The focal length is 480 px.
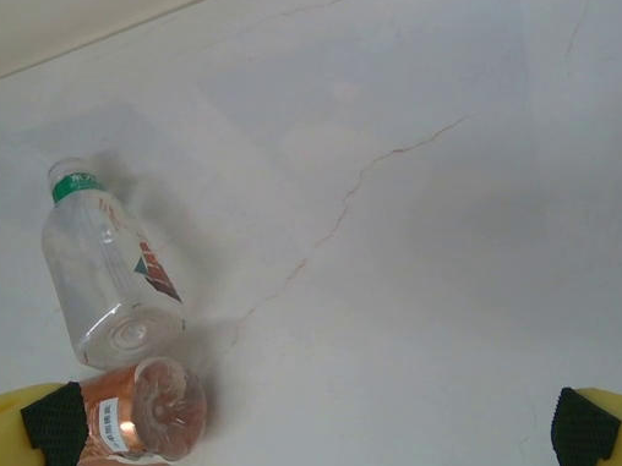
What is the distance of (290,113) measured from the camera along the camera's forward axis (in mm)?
372

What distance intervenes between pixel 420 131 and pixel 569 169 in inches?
3.64

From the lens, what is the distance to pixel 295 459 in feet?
0.844

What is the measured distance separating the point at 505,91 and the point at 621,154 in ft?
0.258

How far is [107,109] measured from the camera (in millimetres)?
494

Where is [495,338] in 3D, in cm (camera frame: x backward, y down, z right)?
(-23.9, 5.3, 9.2)

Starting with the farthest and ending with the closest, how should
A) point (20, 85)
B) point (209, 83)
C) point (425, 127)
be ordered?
point (20, 85)
point (209, 83)
point (425, 127)

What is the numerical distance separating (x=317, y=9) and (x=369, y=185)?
191mm

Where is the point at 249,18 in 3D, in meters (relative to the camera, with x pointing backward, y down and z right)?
(-0.449, -0.199, -0.057)

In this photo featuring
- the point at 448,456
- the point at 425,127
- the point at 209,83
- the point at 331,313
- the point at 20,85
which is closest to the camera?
the point at 448,456

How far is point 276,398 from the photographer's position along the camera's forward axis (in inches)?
10.93

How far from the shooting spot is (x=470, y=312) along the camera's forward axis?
0.818ft

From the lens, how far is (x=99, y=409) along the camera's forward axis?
9.71 inches

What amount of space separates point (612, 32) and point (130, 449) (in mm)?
354

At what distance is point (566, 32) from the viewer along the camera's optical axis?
29.4 cm

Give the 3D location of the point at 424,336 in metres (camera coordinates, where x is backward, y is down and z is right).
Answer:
(-0.255, 0.055, 0.060)

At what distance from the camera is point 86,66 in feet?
1.822

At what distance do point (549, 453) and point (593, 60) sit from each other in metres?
0.218

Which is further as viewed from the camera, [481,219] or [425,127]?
[425,127]

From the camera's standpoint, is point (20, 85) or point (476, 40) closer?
point (476, 40)

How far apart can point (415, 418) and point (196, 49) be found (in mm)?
389

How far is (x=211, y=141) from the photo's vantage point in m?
0.399

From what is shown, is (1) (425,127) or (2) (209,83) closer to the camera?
(1) (425,127)
